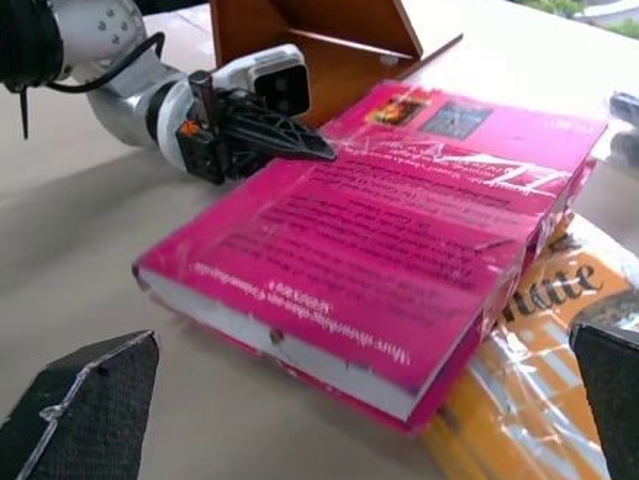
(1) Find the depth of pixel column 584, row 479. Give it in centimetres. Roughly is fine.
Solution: Roughly 19 cm
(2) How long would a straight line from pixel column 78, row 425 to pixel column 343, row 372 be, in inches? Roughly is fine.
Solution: Roughly 6 in
